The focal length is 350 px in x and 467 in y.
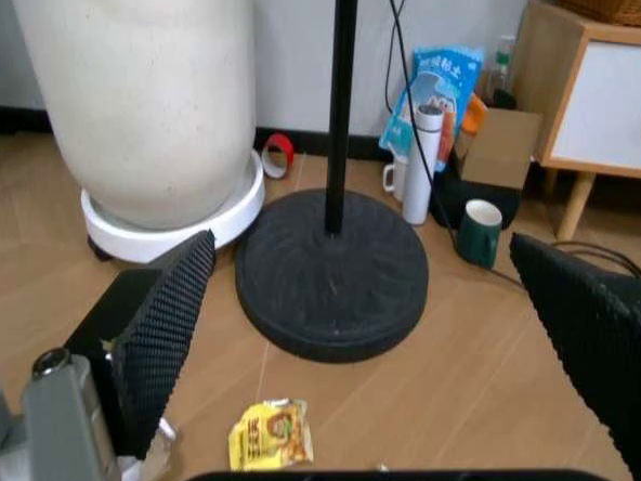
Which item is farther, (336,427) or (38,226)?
(38,226)

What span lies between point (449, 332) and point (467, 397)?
0.113 meters

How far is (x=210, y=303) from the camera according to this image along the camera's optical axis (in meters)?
0.728

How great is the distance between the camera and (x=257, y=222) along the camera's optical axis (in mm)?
820

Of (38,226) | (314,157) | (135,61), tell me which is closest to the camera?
(135,61)

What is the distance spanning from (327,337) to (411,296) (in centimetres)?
19.0

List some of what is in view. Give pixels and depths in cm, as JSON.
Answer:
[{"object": "yellow wrapper", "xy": [271, 433], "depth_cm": 54.6}]

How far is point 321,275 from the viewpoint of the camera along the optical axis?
71.3cm

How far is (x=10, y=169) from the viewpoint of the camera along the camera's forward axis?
1.044 meters

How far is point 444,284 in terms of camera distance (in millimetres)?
783

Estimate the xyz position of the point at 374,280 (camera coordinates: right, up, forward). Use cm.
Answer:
(11.0, -6.0, 71.5)

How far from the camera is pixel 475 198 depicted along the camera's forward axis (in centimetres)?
85.5

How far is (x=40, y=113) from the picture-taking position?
117.1 centimetres

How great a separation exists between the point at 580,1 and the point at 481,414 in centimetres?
73.0

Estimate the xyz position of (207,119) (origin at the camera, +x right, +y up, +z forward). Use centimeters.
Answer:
(-20.2, 16.3, 62.9)

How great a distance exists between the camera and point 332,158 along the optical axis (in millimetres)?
688

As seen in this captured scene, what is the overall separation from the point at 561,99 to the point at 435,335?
466 millimetres

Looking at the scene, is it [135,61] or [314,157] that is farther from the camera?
[314,157]
